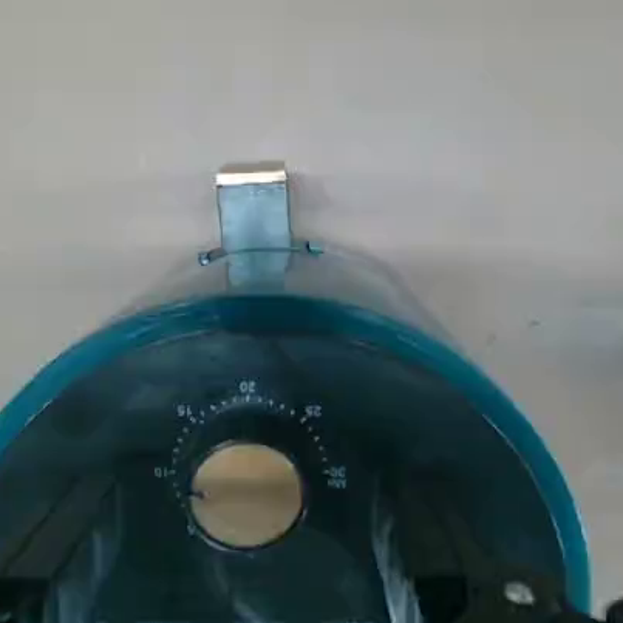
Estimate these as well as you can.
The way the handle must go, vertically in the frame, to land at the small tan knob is down.
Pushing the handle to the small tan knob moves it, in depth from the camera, closer
